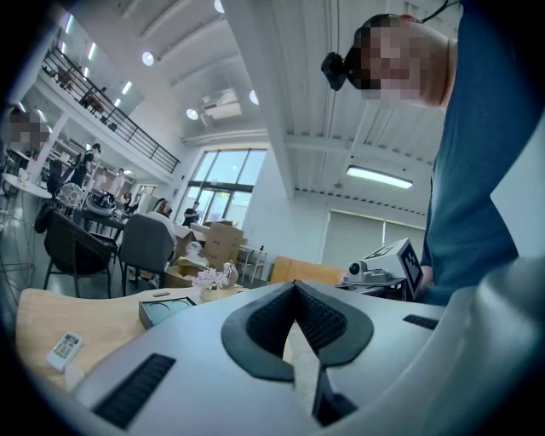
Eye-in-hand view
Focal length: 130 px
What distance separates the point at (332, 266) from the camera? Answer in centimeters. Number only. 320.4
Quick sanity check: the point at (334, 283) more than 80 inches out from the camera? Yep.
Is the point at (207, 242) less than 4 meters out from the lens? Yep.
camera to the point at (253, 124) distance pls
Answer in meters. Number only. 4.354
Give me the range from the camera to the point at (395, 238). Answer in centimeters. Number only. 304.2
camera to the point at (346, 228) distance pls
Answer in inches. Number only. 133.8
